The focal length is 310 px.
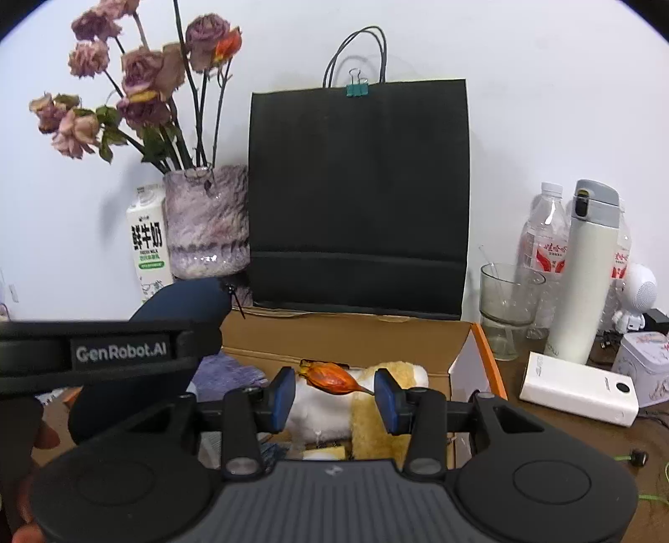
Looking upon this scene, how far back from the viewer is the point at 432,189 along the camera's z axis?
0.971ft

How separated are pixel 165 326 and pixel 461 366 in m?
0.279

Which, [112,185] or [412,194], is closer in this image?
[412,194]

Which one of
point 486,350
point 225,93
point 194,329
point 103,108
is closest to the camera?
point 194,329

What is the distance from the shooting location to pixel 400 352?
33.0 cm

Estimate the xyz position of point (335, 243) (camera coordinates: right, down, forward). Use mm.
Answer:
(-1, -65, 349)

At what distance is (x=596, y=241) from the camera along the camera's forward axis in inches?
9.37

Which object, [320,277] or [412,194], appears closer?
[412,194]

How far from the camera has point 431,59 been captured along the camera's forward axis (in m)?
0.323

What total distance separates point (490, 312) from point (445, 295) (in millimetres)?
70

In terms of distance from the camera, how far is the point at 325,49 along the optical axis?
345 mm

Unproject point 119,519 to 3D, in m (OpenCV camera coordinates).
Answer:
(-0.036, 0.037, 0.032)

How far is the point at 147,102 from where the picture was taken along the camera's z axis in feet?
0.772

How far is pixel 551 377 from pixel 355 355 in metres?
0.223

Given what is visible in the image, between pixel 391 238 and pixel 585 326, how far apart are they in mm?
254

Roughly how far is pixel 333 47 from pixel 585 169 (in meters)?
0.420

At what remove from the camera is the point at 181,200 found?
13.60 inches

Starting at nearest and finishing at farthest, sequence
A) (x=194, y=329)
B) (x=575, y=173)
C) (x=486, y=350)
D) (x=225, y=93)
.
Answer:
(x=194, y=329) → (x=486, y=350) → (x=575, y=173) → (x=225, y=93)

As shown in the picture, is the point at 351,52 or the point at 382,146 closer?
the point at 382,146

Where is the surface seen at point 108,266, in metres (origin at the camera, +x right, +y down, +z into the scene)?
(-0.535, -0.083, 0.588)

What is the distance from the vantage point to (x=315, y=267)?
36.2 centimetres

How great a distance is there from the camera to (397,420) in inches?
3.58

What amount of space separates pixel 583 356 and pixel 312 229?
36.6cm
